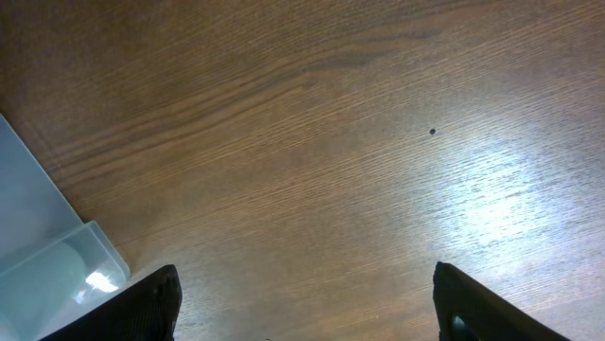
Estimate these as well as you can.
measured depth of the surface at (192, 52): 9.4 in
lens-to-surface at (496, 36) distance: 8.8 in
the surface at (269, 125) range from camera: 10.0 in
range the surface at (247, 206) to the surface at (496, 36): 9.4 in
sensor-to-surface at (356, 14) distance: 8.8 in
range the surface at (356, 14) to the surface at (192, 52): 5.0 in
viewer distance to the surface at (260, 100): 9.7 in
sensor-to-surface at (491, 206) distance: 10.6 in
